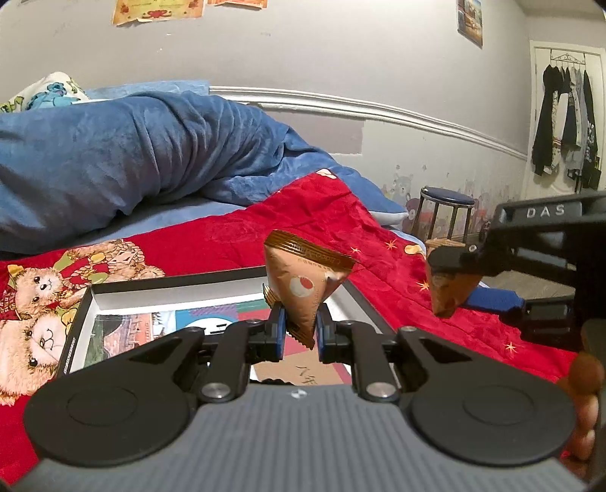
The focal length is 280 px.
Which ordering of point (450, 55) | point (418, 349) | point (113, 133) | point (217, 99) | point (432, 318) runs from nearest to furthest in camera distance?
point (418, 349)
point (432, 318)
point (113, 133)
point (217, 99)
point (450, 55)

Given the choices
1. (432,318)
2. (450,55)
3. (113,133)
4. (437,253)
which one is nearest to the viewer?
(437,253)

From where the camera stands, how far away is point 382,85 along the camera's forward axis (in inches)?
48.00

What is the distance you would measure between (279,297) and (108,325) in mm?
257

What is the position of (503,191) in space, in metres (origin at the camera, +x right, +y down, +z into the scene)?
(1.822, -0.442, 2.007)

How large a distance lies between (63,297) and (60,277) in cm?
6.2

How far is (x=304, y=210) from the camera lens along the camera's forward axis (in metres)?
0.61

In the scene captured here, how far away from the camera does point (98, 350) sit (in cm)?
22.7

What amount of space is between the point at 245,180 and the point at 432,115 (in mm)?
1283

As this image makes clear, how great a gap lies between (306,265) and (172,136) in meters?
0.54

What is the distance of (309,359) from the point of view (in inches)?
10.31

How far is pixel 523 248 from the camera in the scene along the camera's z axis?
0.347 feet

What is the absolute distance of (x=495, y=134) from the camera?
170.3cm

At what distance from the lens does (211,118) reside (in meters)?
0.59

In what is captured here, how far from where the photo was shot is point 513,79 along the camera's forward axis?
62.44 inches

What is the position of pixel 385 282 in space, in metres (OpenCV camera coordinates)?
(0.128, 0.062, 0.402)

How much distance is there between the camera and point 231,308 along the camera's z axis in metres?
0.32

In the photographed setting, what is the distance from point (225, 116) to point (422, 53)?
51.15 inches

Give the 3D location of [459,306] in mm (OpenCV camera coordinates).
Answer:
(121, 50, 186)

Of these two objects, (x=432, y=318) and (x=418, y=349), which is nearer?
(x=418, y=349)

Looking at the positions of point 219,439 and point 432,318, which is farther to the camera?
point 432,318

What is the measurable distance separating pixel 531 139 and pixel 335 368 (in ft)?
9.82

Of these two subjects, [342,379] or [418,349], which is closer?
[418,349]
